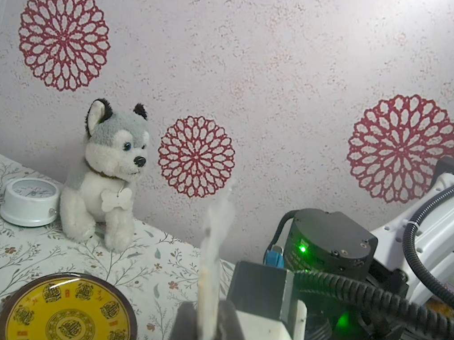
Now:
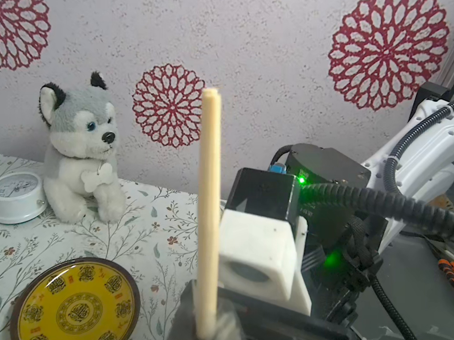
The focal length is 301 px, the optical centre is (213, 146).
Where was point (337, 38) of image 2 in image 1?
[358, 127]
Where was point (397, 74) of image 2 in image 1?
[410, 172]
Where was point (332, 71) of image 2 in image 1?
[350, 156]
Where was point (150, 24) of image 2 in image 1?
[195, 79]
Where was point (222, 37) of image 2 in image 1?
[256, 104]
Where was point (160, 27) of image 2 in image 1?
[204, 83]
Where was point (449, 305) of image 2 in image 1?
out of view
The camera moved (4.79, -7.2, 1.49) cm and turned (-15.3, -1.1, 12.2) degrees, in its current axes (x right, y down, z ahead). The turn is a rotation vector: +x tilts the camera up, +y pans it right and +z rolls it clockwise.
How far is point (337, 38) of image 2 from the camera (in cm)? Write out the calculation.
In image 1: (358, 127)
Lens distortion: small, but non-square pixels can throw off triangulation
Estimated depth ≈ 55.8 cm
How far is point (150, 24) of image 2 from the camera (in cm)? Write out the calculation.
In image 1: (195, 79)
Lens distortion: small, but non-square pixels can throw off triangulation
Estimated depth ≈ 57.7 cm
